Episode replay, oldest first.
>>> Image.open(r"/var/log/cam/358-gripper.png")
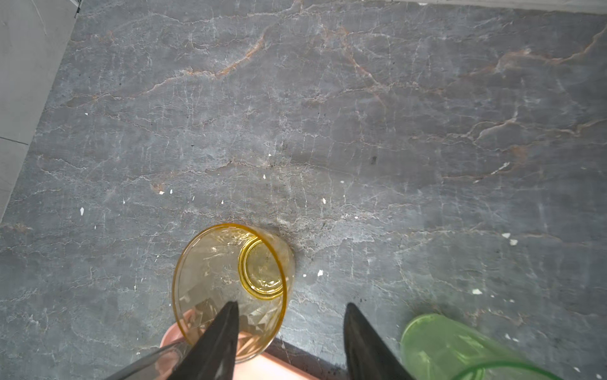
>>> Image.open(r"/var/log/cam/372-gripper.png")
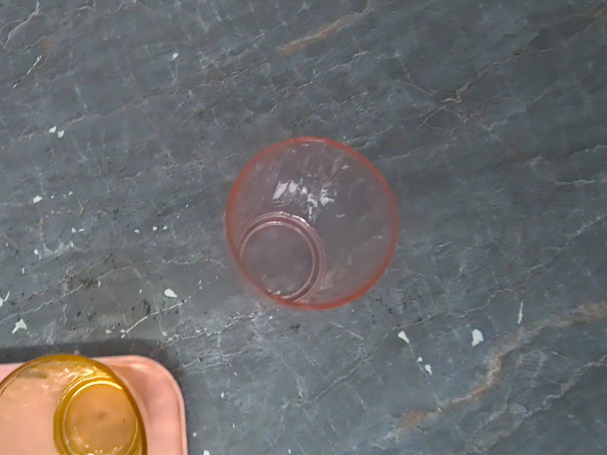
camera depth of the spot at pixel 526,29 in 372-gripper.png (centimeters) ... 39.9
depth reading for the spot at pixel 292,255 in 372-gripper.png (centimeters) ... 30.8
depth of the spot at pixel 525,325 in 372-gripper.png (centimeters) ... 33.4
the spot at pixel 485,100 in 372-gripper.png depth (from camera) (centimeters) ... 37.6
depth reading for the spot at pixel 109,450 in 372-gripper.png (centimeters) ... 23.9
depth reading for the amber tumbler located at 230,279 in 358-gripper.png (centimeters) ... 23.4
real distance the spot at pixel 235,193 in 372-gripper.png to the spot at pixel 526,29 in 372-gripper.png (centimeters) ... 29.0
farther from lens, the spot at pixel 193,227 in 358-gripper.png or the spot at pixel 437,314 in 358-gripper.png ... spot at pixel 193,227 in 358-gripper.png
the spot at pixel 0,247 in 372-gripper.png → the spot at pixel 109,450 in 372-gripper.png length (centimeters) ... 15.9
